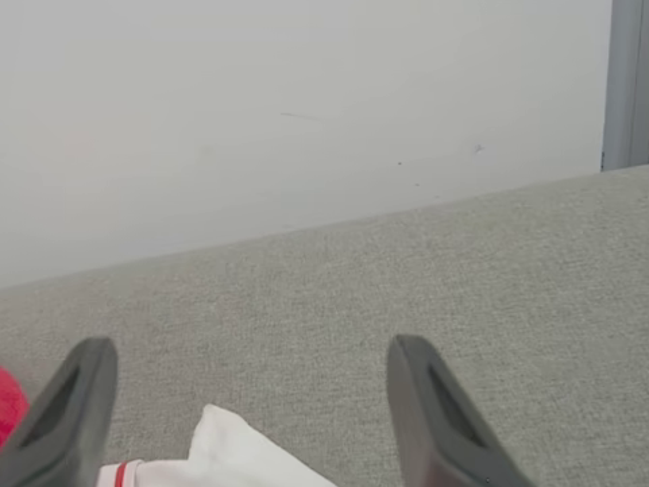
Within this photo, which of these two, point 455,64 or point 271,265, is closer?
point 271,265

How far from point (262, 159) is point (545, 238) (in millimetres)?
263

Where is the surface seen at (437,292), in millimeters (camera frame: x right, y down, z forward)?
(57, 25, 355)

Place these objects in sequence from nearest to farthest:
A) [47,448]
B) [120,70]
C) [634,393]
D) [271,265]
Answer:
[47,448] → [634,393] → [271,265] → [120,70]

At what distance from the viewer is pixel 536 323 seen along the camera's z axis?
12.86 inches

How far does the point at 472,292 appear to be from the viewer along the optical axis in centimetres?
35.2

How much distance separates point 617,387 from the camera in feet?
0.950

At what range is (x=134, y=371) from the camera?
33.4cm

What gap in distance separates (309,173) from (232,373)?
0.292 m

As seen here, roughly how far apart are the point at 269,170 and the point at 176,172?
80 millimetres

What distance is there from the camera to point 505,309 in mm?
336

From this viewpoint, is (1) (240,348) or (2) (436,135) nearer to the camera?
(1) (240,348)

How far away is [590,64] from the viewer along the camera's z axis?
568mm

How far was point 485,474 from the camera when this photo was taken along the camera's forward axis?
80mm

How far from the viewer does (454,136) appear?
58.5cm

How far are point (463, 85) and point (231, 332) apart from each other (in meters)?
0.320

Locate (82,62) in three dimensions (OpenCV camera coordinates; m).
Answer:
(-0.190, -0.143, 0.507)

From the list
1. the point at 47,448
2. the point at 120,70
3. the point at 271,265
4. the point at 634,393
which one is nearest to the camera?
the point at 47,448

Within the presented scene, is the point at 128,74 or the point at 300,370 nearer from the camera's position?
the point at 300,370

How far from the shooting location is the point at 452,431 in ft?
0.286

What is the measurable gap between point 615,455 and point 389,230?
7.28 inches

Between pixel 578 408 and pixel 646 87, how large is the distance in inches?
17.84

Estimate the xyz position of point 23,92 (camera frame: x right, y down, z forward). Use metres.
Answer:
(-0.241, -0.122, 0.511)
